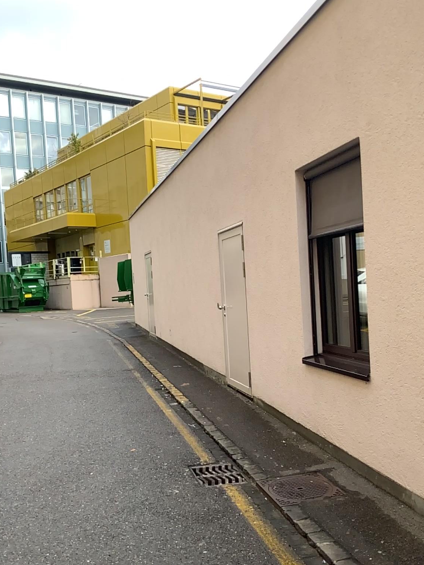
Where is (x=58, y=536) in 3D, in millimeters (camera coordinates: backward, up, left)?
(-3551, -1560, 940)

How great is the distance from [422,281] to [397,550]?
5.07ft

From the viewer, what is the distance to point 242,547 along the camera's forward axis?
3.43 meters

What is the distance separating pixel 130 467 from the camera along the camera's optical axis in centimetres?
493

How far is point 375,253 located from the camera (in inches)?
161

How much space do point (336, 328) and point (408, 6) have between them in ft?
7.94

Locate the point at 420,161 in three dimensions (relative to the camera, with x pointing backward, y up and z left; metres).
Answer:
(-3.53, 0.71, -1.22)

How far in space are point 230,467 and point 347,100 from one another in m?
3.02

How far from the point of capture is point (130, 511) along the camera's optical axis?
13.0 feet

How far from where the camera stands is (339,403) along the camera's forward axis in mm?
4753

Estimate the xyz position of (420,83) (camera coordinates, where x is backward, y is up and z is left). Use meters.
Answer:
(-3.48, 1.14, -1.20)

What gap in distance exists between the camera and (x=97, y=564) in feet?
10.5

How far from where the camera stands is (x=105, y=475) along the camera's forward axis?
4.71 metres

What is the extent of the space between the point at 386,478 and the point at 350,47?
306cm

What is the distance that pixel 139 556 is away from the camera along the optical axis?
10.9 feet

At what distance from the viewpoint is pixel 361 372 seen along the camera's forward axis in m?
4.35
